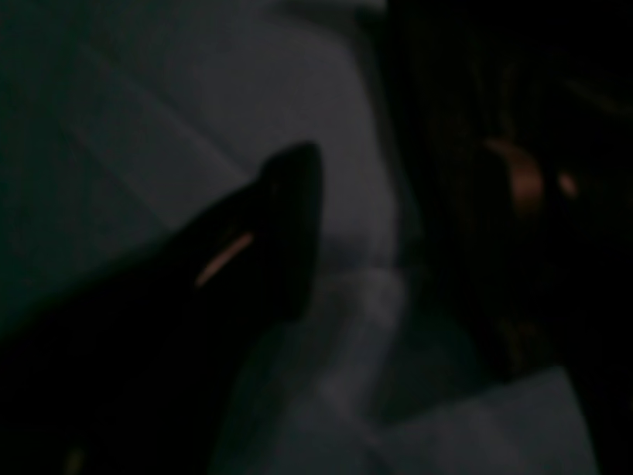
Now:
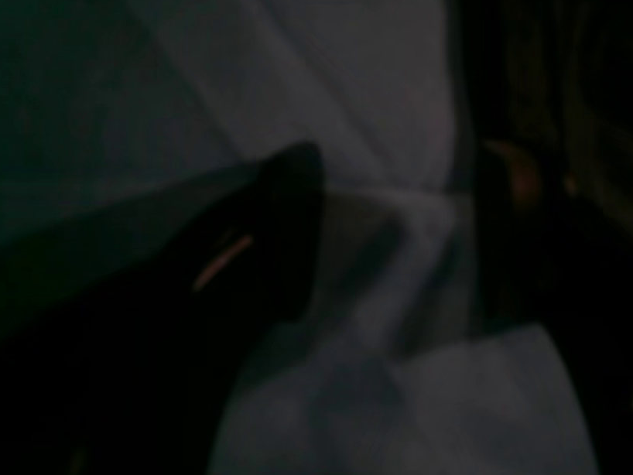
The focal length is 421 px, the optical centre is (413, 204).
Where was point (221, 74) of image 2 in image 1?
[180, 204]
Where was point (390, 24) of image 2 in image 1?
[316, 126]
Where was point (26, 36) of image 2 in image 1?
[37, 210]
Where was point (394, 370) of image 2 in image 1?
[372, 439]
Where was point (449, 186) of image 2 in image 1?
[398, 261]
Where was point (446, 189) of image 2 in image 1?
[395, 263]
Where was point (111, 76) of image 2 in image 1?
[98, 225]
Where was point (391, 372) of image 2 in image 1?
[370, 442]
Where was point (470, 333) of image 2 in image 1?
[449, 393]
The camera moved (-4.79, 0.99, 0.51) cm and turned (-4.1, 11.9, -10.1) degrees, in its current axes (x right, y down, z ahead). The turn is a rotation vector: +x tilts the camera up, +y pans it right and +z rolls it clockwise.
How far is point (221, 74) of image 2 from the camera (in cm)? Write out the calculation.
Same point in image 1: (180, 204)
Lens distortion: small
Corrected for the turn = (180, 204) rotated by (4.1, -11.9, 10.1) degrees = (54, 115)
Parallax in x = 54 - 221 = -167 px
Pixels from centre = 54 - 413 = -359 px
Depth = (focal length · move right - pixels from centre · move ahead) / parallax = (421 · (-4.79) - (-359) · 0.51) / (-167) = (-2016.59 - (-183.09)) / (-167) = -1833.5 / (-167) = 11.0 cm
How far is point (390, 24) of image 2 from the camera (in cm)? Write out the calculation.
Same point in image 1: (316, 126)
Lens distortion: small
Corrected for the turn = (316, 126) rotated by (4.1, -11.9, 10.1) degrees = (235, 62)
Parallax in x = 235 - 390 = -155 px
Pixels from centre = 235 - 413 = -178 px
Depth = (focal length · move right - pixels from centre · move ahead) / parallax = (421 · (-4.79) - (-178) · 0.51) / (-155) = (-2016.59 - (-90.78)) / (-155) = -1925.81 / (-155) = 12.4 cm
